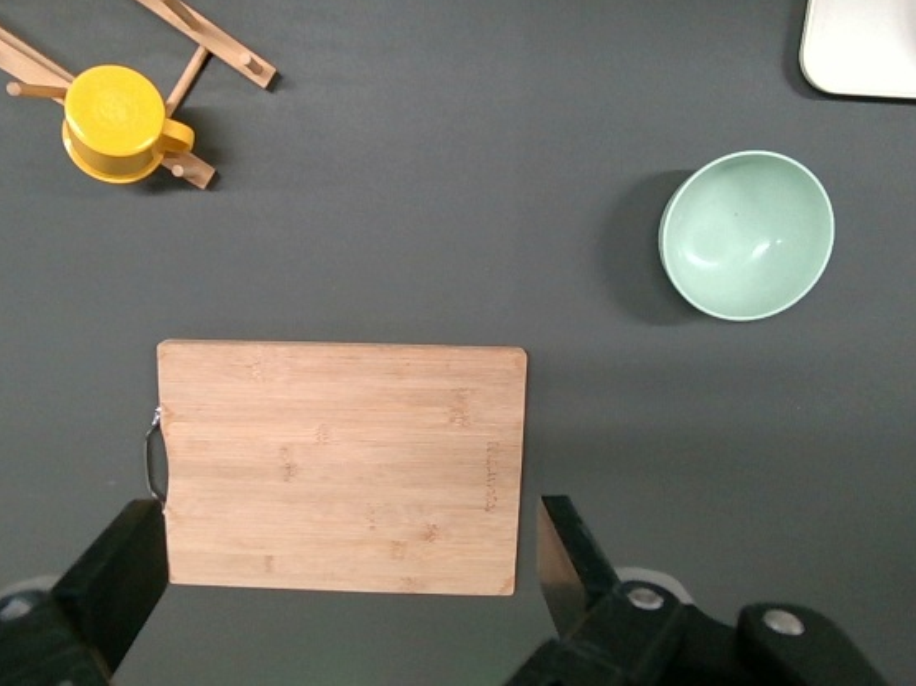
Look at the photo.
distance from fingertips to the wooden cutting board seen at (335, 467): 44.0 cm.
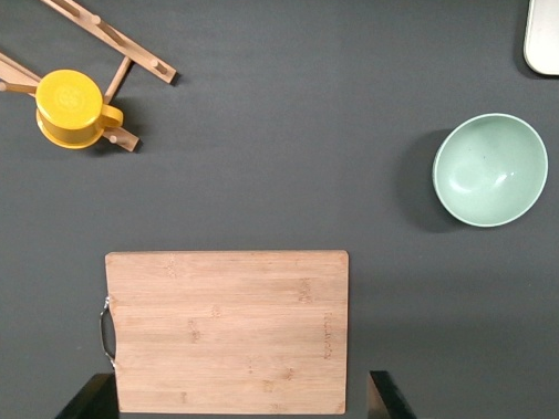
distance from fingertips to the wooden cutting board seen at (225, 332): 44.9 cm.
